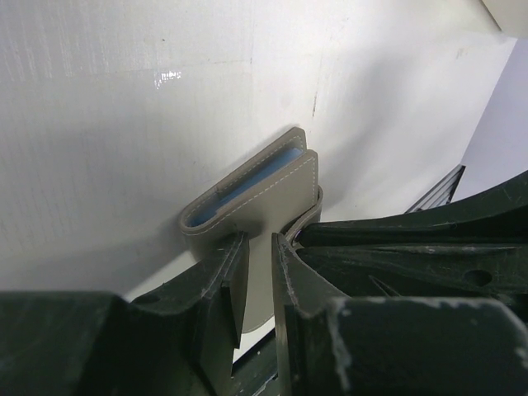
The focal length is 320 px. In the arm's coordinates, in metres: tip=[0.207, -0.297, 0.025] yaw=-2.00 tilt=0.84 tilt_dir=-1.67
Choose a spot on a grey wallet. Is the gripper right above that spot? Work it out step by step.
Grey wallet: at (272, 194)
Spot straight below the gripper: (248, 229)
Error right in the picture ~ 0.014 m
Error up in the picture ~ 0.014 m
Picture right, in the arm's axes = (cos(yaw), sin(yaw)) = (cos(-2.00), sin(-2.00)) = (-0.416, -0.909)
Picture up, in the arm's axes = (-sin(yaw), cos(yaw)) = (0.909, -0.416)
Move = error right * picture right + error up * picture up = 0.014 * (-0.416, -0.909) + 0.014 * (0.909, -0.416) = (0.007, -0.019) m
Goal = tip + move = (0.207, -0.297) + (0.007, -0.019) = (0.214, -0.316) m
Distance to move = sqrt(0.007**2 + (-0.019)**2) = 0.02025 m
Lined up (within 0.02 m)? 0.02025 >= 0.02, so no
